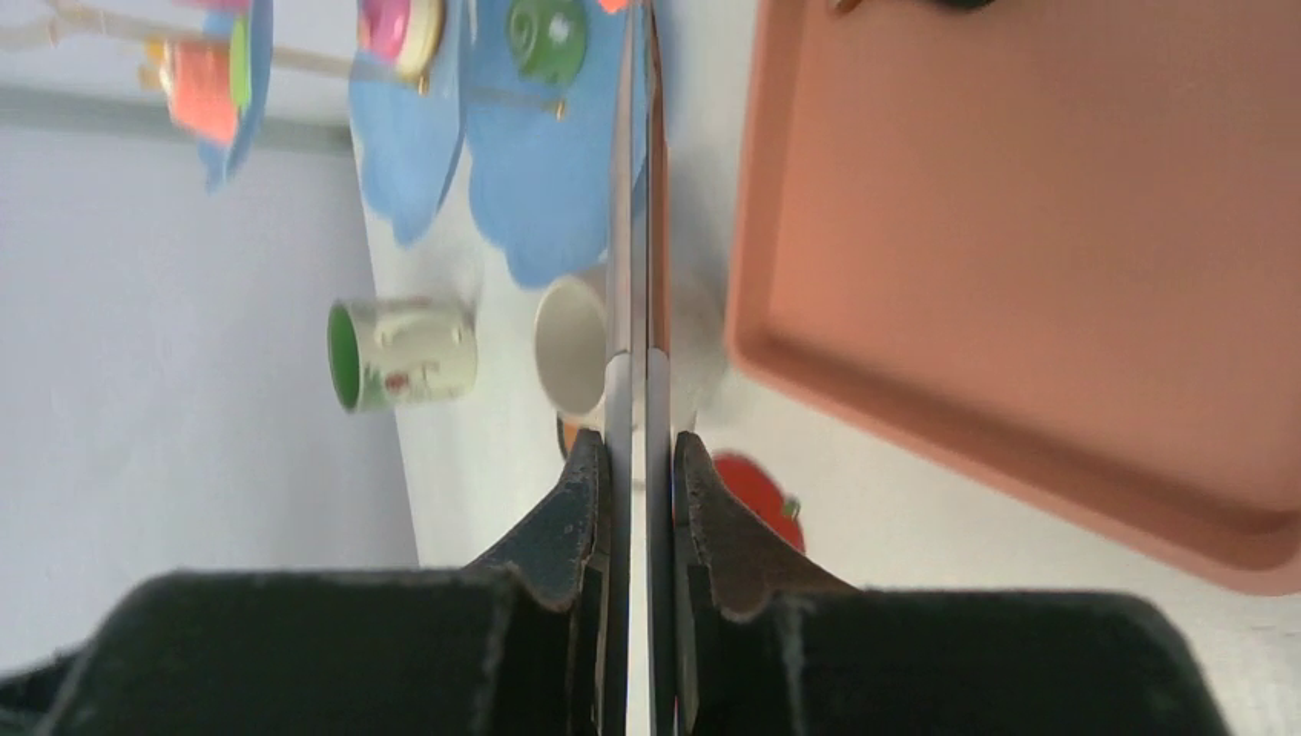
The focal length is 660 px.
Q1. Keeping the salmon-pink tray at [1017, 246] where it is, which way must the green mug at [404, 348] be moved to reach it, right or left?
A1. Right.

Q2. Answer farther or closer: relative to the camera, which way must the salmon-pink tray at [1017, 246] move to reach the green mug?
A2. Farther.

Q3. If the gripper fingers can only open to 0.2 meters, is the green mug narrow enough to fit between them?
A3. Yes.

